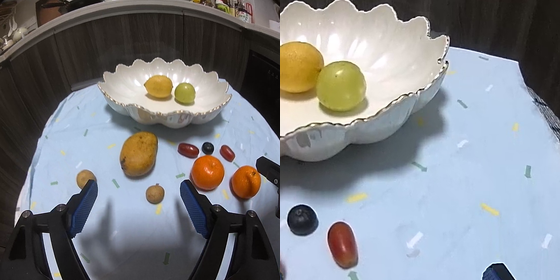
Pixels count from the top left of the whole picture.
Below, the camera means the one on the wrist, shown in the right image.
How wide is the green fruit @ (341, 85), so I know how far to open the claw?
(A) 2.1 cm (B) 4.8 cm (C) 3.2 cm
(B)
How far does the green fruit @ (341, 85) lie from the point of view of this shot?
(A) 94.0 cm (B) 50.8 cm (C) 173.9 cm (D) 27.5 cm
(D)
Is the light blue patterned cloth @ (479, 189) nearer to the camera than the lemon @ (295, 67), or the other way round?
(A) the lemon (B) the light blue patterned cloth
(B)
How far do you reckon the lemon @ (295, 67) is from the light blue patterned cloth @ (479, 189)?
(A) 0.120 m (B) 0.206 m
(B)
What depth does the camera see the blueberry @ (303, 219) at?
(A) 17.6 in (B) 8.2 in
(B)
